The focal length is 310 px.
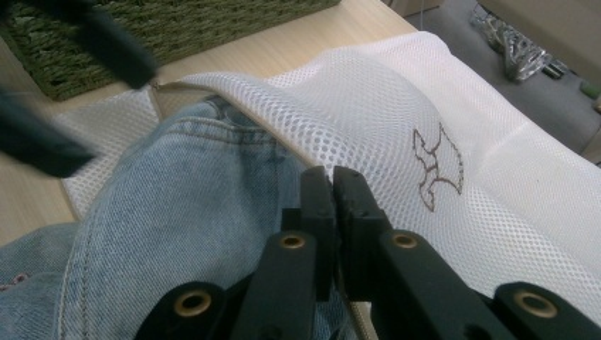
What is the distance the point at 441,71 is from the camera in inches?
14.97

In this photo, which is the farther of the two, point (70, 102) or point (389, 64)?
point (389, 64)

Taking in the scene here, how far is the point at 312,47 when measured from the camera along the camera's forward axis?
0.361 m

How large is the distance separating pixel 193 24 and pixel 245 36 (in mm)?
68

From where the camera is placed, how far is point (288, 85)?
296 millimetres

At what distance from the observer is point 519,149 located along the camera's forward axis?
336 millimetres

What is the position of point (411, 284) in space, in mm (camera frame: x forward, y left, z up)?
(56, -20, -21)

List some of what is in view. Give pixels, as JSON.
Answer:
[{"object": "mesh", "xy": [355, 106]}, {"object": "denim", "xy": [184, 206]}]

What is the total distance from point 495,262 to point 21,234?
1.052 ft

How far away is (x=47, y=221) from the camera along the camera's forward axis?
0.205 m

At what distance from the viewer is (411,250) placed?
0.217 ft

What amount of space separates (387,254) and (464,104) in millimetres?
355

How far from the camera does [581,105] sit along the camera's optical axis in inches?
68.67

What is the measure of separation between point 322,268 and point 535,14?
1.644 meters

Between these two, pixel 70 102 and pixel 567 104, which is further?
pixel 567 104

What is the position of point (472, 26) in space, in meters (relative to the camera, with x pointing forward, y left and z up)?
(1.952, -1.103, 0.917)

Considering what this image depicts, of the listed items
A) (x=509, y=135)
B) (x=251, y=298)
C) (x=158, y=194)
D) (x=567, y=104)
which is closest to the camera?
(x=251, y=298)

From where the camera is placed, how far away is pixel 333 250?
3.10 inches
